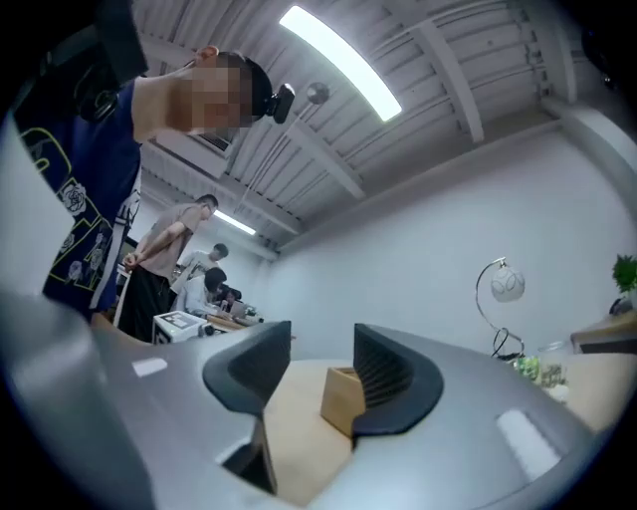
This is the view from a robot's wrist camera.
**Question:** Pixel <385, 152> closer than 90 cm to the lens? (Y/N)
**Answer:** N

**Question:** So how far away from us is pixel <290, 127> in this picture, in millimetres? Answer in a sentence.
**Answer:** The estimated depth of pixel <290, 127> from the camera is 1319 mm.

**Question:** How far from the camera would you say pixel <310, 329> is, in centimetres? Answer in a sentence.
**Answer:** The camera sees pixel <310, 329> at a depth of 182.6 cm.

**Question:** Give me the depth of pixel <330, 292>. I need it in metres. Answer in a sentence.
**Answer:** The camera is separated from pixel <330, 292> by 1.836 m.

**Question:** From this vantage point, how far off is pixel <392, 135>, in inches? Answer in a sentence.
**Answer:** Looking through the camera, pixel <392, 135> is about 52.3 in away.

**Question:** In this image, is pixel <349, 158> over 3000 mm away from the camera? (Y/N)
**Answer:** N

